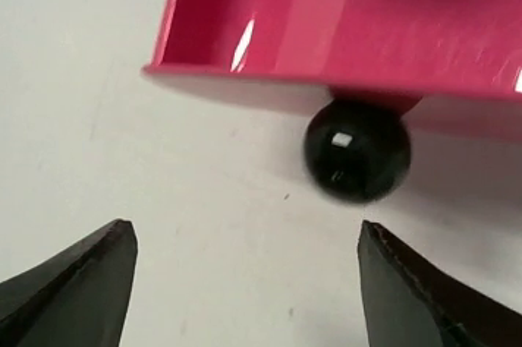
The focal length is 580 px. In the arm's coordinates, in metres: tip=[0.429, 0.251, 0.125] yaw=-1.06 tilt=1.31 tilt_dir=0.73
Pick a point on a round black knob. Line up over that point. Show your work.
Round black knob: at (355, 148)
Spot straight below the gripper: (421, 287)
Error right in the image ~ 0.027 m, ignoring height (the point only appears left of the landing spot because of the viewpoint)
Error up in the image ~ 0.023 m
Image right, in the arm's axes = (cos(yaw), sin(yaw)) = (cos(-1.06), sin(-1.06)) = (0.489, -0.872)
Image up, in the arm's axes = (-sin(yaw), cos(yaw)) = (0.872, 0.489)
Move = error right * image right + error up * image up = 0.027 * (0.489, -0.872) + 0.023 * (0.872, 0.489) = (0.033, -0.012) m
New position = tip + move = (0.429, 0.251) + (0.033, -0.012) = (0.462, 0.239) m
Length of the move = sqrt(0.033**2 + (-0.012)**2) = 0.035 m
Lined up before moving (within 0.02 m)? 0.035 >= 0.02, so no
